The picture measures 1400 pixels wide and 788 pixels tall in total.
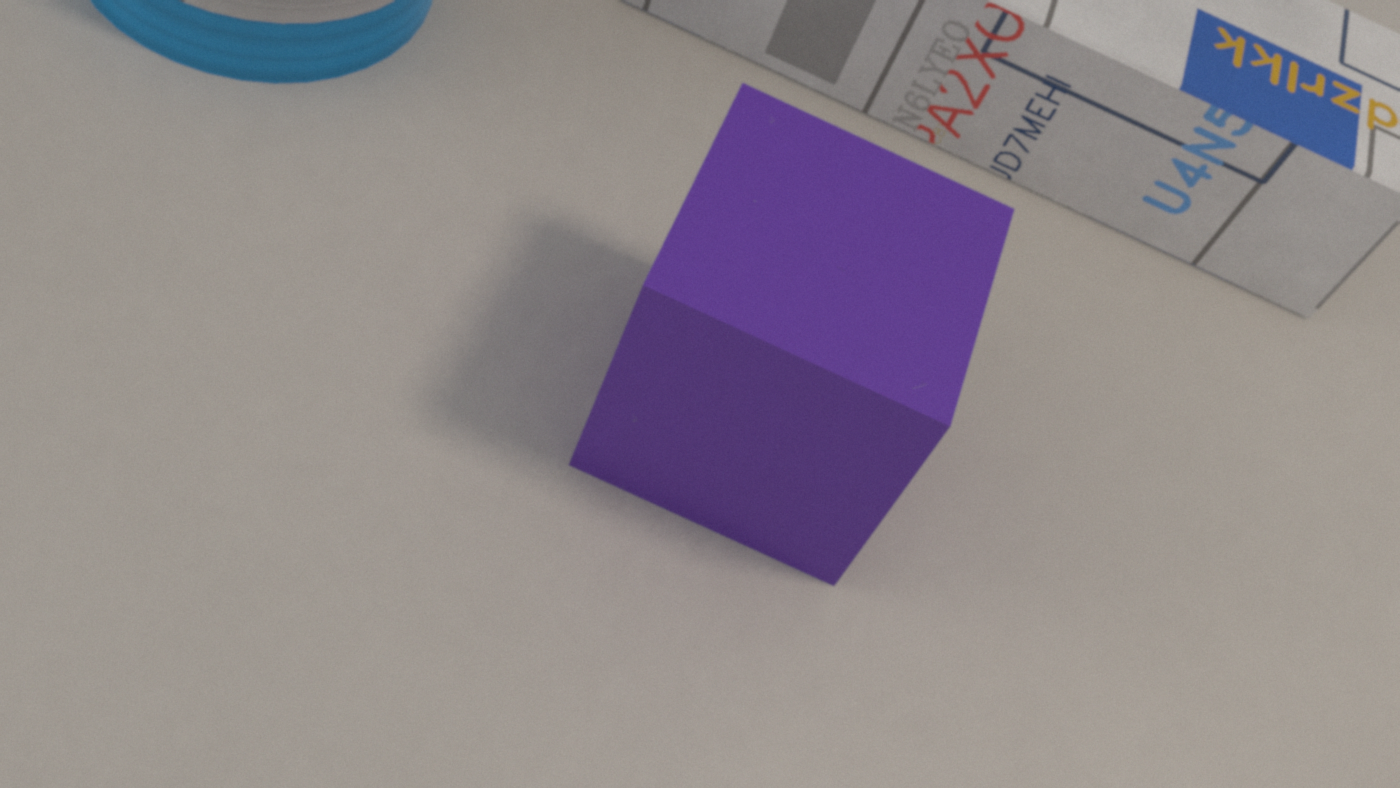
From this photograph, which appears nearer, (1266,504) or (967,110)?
(1266,504)

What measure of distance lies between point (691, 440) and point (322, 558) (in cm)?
5.9

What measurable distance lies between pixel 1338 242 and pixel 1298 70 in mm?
35

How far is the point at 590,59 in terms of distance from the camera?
328mm

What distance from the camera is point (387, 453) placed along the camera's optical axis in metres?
0.263

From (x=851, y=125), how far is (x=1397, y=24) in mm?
171

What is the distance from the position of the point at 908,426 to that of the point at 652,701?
2.27 inches

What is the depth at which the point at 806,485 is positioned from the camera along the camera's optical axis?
256 mm

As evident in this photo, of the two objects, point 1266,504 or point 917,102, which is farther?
point 917,102

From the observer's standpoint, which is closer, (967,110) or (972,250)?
(972,250)

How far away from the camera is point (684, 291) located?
236mm

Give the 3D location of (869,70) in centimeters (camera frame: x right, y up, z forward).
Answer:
(3.4, 6.5, 33.3)

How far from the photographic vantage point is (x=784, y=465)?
25.4 centimetres

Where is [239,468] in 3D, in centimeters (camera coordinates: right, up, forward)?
(-7.1, -1.1, 25.4)

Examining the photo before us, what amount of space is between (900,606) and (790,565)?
2.0 centimetres

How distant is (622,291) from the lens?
296 mm

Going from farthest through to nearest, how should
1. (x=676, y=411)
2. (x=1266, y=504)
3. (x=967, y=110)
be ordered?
(x=967, y=110) > (x=1266, y=504) > (x=676, y=411)

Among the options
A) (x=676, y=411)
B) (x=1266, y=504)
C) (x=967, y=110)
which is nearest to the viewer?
(x=676, y=411)

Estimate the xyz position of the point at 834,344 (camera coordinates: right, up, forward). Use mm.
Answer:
(19, 7, 238)

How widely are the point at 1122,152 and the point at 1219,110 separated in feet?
0.070

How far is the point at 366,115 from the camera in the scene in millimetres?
303

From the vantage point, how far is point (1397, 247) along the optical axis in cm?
36.7

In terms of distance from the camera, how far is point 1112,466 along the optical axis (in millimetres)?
306
